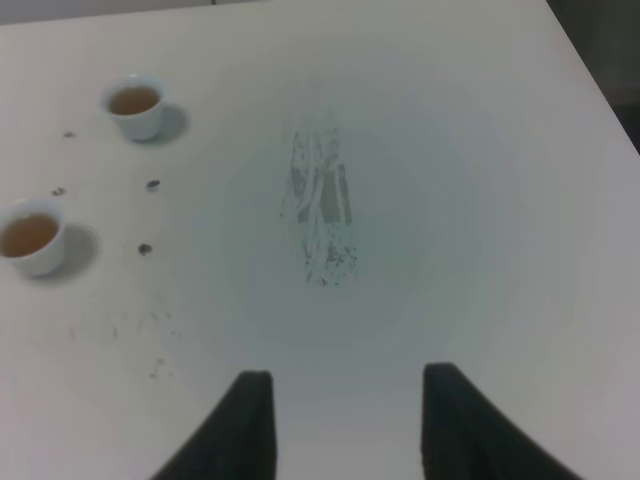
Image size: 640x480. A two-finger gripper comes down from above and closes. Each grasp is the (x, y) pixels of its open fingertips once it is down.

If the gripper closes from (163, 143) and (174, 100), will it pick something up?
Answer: Yes

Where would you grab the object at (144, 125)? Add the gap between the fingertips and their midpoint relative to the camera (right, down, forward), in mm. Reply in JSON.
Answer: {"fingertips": [[96, 133], [184, 110]], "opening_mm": 77, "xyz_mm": [-154, -106, 527]}

